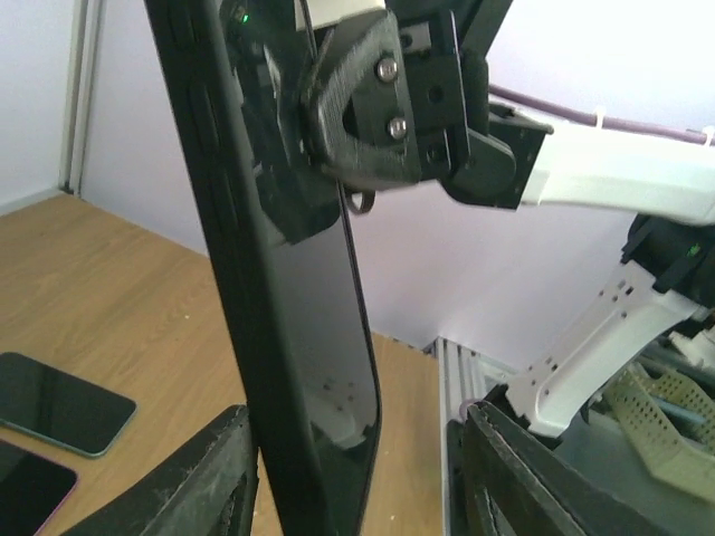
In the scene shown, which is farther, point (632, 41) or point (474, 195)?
point (632, 41)

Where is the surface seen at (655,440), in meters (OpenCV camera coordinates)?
(0.510, 0.286, 0.739)

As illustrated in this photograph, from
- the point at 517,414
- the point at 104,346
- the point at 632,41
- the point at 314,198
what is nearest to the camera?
the point at 314,198

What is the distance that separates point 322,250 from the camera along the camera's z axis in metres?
0.118

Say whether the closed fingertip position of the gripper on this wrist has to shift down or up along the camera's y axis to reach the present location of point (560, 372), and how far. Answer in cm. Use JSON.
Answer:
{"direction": "down", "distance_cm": 6.8}

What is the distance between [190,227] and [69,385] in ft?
1.339

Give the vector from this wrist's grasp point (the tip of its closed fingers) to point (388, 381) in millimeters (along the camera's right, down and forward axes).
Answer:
(49, 132, 575)

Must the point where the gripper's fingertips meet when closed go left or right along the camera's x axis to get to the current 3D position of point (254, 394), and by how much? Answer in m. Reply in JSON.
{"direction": "left", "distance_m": 0.020}

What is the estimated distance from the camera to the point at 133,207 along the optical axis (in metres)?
0.797

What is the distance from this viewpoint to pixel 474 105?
0.807ft

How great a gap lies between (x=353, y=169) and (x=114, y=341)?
49.7 centimetres

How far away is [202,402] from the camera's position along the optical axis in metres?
0.504

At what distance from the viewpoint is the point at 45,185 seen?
73.7cm

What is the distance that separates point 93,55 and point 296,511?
81.6 centimetres

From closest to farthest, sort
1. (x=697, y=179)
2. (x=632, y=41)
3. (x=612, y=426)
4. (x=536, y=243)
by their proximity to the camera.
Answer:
(x=697, y=179) → (x=632, y=41) → (x=536, y=243) → (x=612, y=426)

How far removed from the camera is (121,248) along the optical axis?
672mm

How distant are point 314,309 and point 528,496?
58 millimetres

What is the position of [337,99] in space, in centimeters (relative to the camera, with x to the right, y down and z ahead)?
(-0.5, -5.0, 12.6)

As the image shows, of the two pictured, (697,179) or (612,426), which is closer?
(697,179)

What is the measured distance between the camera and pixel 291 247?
9.3cm

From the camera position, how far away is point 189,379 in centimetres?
52.3

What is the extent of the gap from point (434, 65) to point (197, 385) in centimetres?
46.2

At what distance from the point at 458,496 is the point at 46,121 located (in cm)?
81.2

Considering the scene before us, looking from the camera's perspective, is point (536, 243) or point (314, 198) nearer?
point (314, 198)

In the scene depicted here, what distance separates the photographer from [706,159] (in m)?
0.321

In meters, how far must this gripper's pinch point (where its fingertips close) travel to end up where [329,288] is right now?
0.039

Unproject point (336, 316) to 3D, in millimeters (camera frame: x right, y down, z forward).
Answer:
(-5, 12, 122)
